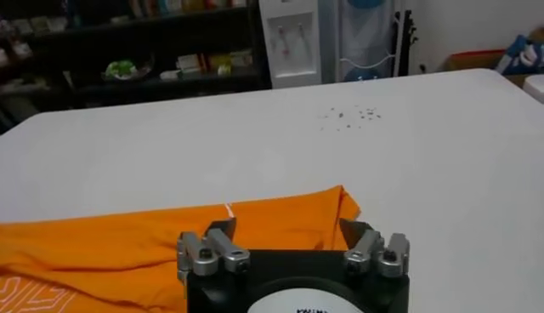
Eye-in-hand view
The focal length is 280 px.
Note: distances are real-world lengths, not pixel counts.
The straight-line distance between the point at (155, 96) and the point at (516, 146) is 2246 millimeters.
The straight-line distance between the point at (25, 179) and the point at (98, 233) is 290 millimeters.
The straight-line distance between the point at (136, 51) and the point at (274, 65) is 1109 millimeters.
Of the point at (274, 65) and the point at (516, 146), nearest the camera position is the point at (516, 146).
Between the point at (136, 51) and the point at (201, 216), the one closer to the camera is the point at (201, 216).
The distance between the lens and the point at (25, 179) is 540 millimeters.
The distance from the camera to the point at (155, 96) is 2180 millimeters.
